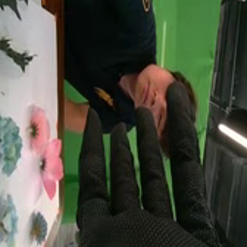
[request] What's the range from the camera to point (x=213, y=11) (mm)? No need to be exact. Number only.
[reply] 1401
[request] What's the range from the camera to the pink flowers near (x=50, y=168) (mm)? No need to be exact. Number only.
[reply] 359
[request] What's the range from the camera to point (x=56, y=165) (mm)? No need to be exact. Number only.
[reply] 362
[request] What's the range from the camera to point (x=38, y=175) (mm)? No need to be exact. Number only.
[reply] 358
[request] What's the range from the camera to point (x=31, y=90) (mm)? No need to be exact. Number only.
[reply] 319
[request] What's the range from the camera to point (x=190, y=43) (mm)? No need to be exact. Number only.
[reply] 1423
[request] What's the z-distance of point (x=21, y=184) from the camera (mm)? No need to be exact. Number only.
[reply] 295
